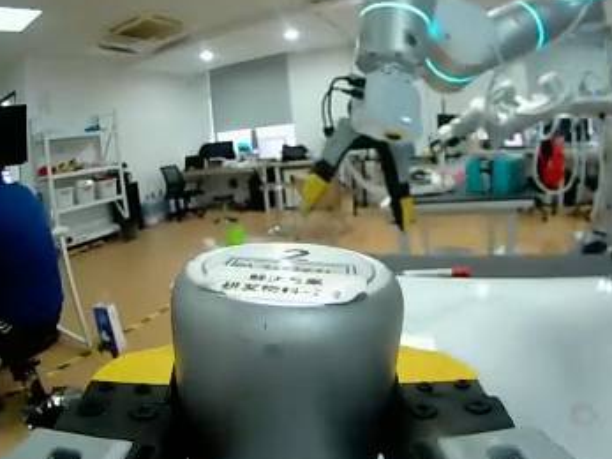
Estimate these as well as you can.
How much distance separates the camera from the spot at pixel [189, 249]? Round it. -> 3.9 m.
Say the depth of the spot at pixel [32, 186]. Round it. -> 3.8 m.
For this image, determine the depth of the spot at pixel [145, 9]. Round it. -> 3.1 m.
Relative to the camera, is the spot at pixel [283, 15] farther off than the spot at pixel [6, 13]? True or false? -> True.
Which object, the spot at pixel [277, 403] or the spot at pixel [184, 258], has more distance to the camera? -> The spot at pixel [184, 258].
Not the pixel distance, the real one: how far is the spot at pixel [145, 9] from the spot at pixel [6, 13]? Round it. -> 1.5 m.
